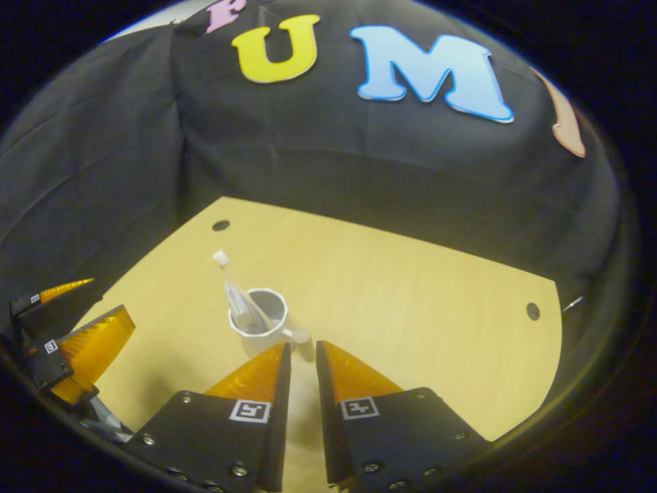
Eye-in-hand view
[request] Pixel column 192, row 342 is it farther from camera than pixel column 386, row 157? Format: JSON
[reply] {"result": false}
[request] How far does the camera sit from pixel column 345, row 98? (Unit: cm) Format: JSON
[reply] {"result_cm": 42.8}
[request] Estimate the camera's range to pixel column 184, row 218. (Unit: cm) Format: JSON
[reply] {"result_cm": 94.3}
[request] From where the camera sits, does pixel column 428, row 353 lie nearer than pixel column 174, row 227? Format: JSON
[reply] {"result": true}
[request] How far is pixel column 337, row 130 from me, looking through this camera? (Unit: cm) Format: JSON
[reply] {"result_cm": 49.6}
